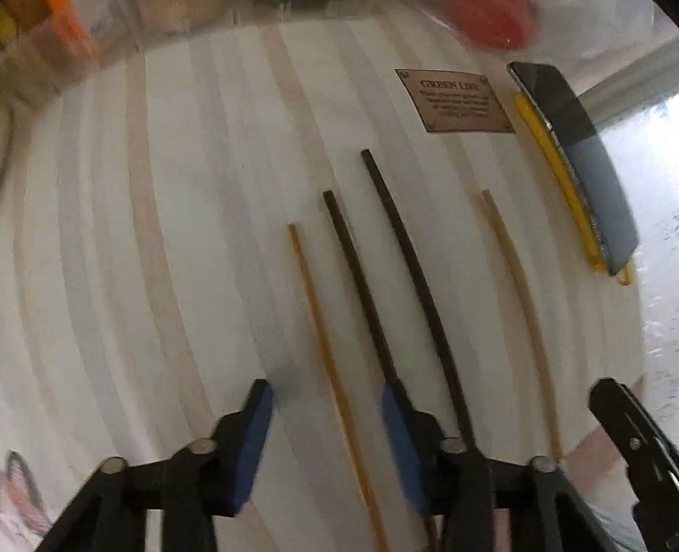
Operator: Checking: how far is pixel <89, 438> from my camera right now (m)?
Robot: Somewhere near 0.090 m.
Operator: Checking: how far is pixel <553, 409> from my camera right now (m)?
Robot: Somewhere near 0.145 m.
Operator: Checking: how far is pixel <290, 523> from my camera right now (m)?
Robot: Somewhere near 0.106 m.
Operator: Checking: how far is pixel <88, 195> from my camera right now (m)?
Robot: Somewhere near 0.104 m.
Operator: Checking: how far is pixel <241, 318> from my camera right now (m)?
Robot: Somewhere near 0.113 m.
